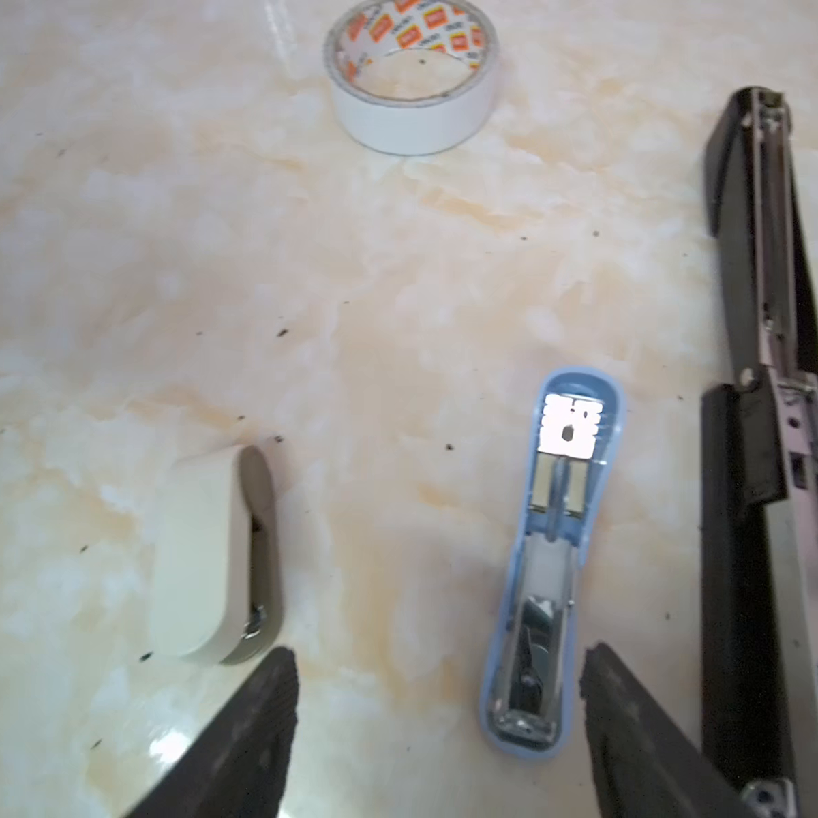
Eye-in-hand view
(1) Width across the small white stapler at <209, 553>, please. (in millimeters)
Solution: Looks like 40 millimeters.
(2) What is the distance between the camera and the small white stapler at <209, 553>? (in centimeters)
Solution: Looks like 13.3 centimeters.
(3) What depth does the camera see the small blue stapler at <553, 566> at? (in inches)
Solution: About 5.9 inches from the camera.
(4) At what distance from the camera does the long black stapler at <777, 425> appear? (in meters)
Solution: The long black stapler at <777, 425> sits about 0.149 meters away.
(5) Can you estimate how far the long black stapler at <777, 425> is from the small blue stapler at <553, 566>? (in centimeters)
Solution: 8.5 centimeters
